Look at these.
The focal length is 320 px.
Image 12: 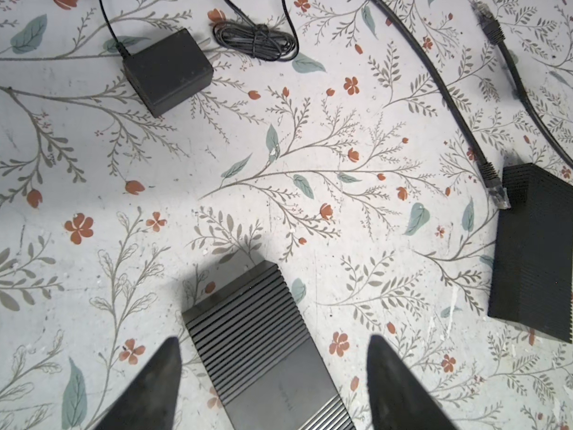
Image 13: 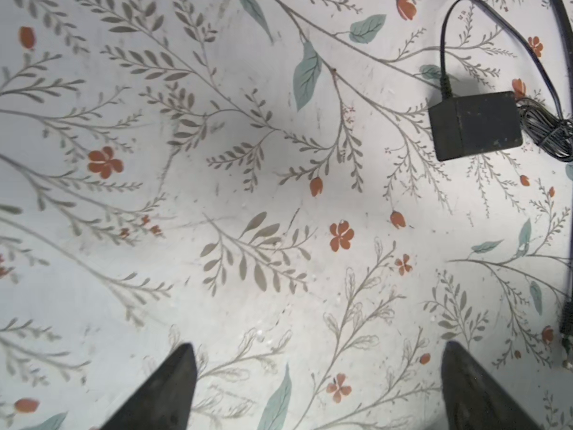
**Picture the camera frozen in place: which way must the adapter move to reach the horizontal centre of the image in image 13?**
left

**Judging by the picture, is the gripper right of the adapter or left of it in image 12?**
right

